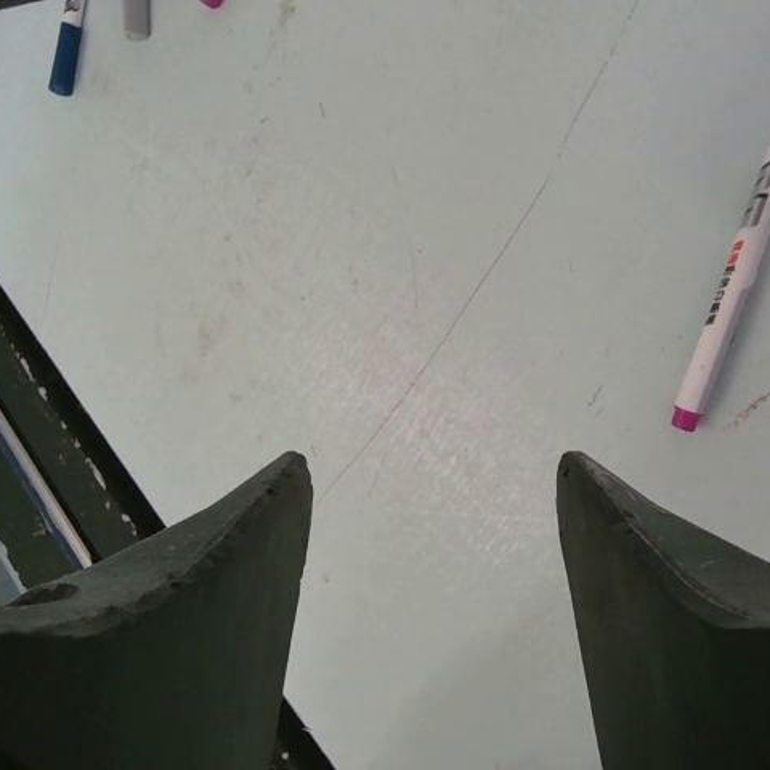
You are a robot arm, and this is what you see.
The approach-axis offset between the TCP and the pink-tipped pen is 4 inches.
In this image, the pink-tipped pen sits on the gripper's right.
